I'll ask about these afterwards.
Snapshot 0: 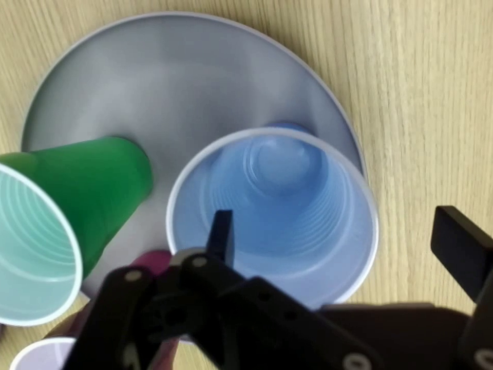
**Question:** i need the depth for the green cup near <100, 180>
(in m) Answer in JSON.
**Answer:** {"result_m": 0.219}

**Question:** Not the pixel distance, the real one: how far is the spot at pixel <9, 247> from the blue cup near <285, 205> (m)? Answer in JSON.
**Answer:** {"result_m": 0.174}

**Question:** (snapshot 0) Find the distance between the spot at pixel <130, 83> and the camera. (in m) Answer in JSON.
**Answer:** {"result_m": 0.271}

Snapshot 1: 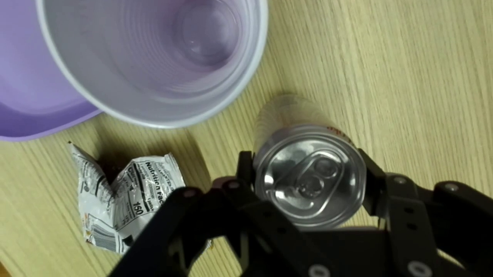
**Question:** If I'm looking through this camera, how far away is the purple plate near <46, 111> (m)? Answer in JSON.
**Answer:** {"result_m": 0.246}

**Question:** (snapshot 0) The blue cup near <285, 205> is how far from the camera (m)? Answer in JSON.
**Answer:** {"result_m": 0.264}

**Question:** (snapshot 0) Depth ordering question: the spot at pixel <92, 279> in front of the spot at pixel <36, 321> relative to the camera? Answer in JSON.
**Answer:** {"result": false}

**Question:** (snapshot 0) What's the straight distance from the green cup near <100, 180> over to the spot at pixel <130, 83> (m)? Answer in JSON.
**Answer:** {"result_m": 0.088}

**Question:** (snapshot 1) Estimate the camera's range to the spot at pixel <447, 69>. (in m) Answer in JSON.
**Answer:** {"result_m": 0.227}

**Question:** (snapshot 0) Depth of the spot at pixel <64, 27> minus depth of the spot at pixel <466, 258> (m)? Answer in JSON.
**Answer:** {"result_m": 0.138}

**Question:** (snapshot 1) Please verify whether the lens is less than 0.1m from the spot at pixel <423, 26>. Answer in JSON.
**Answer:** {"result": false}

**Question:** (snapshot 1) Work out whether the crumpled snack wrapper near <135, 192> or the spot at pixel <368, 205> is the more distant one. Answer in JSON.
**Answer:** {"result": "crumpled snack wrapper near <135, 192>"}

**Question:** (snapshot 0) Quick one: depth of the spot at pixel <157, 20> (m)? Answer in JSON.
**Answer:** {"result_m": 0.247}

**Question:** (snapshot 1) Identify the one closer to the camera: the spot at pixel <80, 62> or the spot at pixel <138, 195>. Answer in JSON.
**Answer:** {"result": "spot at pixel <80, 62>"}

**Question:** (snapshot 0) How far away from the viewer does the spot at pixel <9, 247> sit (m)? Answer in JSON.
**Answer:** {"result_m": 0.232}

